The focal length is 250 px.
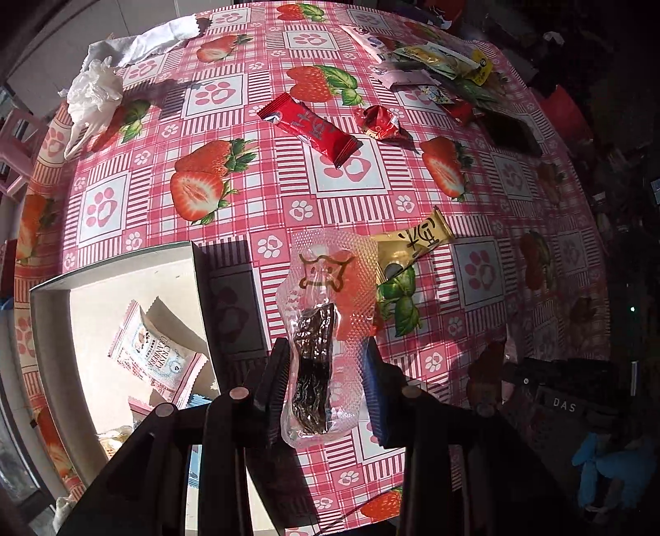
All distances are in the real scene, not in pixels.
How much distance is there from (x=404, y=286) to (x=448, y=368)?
0.305 feet

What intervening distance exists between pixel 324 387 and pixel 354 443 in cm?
12.6

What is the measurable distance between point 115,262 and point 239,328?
0.414 feet

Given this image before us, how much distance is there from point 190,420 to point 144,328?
0.13 m

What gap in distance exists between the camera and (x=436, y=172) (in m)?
0.23

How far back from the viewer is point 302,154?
21.4 centimetres

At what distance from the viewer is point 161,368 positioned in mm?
152

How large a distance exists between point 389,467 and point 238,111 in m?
0.39

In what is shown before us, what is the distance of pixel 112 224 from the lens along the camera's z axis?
0.18 m

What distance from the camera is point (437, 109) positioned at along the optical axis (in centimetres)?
24.7

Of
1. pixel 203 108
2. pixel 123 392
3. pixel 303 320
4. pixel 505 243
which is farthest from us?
pixel 505 243

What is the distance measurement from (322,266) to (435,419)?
0.273 ft

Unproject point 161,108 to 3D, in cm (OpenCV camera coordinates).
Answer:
(-19.2, -20.2, 19.8)

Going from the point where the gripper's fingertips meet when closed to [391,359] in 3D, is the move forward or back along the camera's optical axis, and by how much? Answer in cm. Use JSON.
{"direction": "forward", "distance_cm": 7.6}

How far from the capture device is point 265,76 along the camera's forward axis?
0.22 m

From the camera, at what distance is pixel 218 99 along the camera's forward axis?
0.21 metres

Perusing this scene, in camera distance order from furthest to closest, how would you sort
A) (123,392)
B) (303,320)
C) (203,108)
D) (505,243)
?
(505,243), (203,108), (123,392), (303,320)

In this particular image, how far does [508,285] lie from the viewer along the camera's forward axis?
23.3 centimetres

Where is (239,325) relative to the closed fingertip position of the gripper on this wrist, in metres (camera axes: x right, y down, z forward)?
(-0.067, 0.000, 0.059)

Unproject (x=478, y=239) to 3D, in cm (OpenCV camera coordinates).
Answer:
(16.2, -4.4, 23.1)

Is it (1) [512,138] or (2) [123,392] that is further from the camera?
(1) [512,138]

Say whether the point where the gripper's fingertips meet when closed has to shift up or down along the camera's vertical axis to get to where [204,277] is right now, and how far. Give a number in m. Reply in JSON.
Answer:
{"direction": "up", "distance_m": 0.038}

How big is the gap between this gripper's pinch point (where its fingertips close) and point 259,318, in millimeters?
81

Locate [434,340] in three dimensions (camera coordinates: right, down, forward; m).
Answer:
(0.100, 0.054, 0.214)

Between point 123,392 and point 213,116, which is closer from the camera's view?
point 123,392

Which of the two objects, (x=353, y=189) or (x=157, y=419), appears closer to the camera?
(x=157, y=419)

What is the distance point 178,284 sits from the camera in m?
0.18
